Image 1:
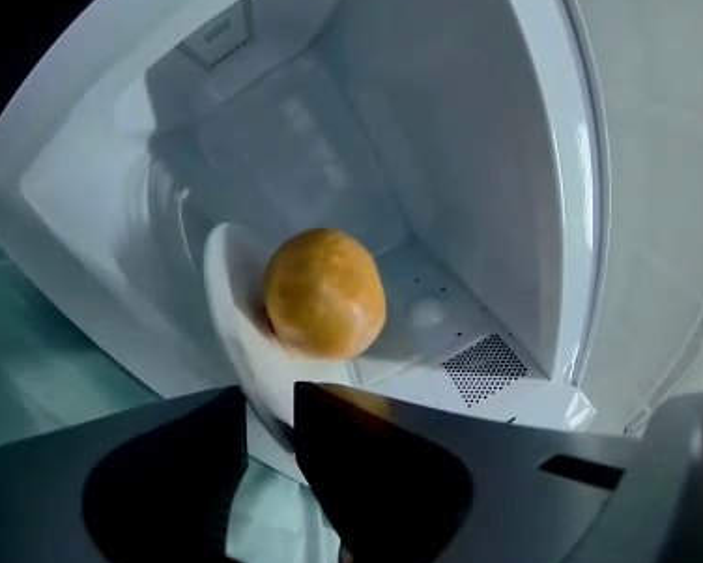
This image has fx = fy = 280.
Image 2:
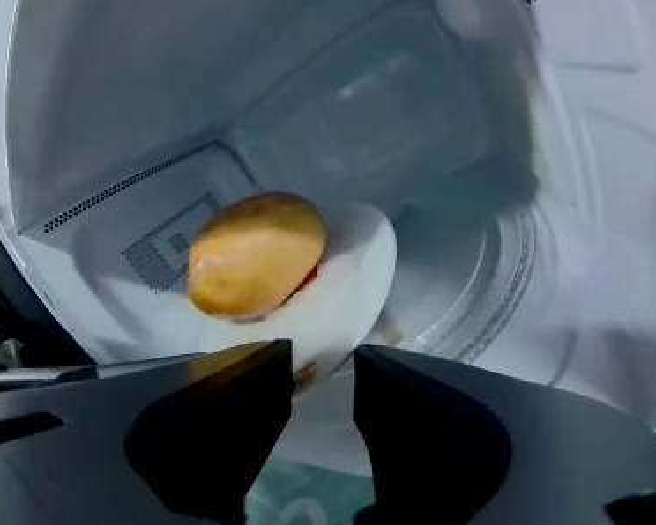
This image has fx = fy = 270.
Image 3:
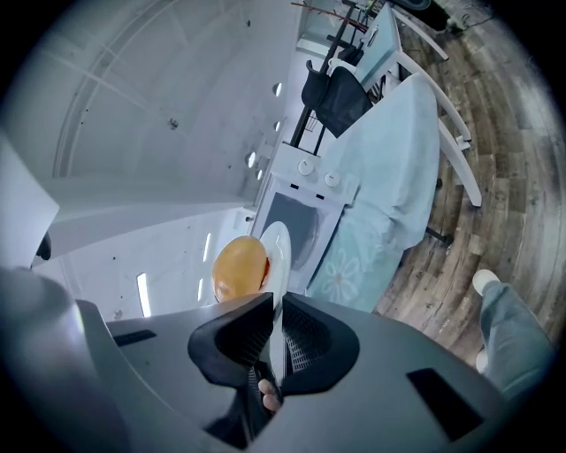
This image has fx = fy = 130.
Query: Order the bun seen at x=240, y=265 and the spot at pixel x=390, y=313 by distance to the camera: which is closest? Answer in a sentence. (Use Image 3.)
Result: The bun seen at x=240, y=265 is nearer.
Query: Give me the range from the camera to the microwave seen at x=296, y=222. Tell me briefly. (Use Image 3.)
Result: 40.5 centimeters.
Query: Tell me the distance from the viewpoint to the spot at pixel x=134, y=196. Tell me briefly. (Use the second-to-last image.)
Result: 22.1 centimeters.
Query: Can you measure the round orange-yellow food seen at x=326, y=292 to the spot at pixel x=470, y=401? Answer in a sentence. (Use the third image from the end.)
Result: My estimate is 17.4 centimeters.
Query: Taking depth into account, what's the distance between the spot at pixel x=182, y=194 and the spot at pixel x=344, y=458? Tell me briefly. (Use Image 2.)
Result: 29.3 centimeters or so.
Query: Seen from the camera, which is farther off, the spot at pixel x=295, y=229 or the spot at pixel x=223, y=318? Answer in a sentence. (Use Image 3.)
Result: I'd go with the spot at pixel x=295, y=229.
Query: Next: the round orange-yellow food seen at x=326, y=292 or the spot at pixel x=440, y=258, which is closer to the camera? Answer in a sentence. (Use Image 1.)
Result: The round orange-yellow food seen at x=326, y=292 is the nearer one.
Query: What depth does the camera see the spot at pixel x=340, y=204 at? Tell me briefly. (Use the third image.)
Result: 38.1 centimeters from the camera.
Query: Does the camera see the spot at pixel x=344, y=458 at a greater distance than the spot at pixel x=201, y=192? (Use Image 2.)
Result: no
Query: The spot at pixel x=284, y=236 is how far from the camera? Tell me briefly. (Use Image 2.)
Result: Maybe 14.1 centimeters.
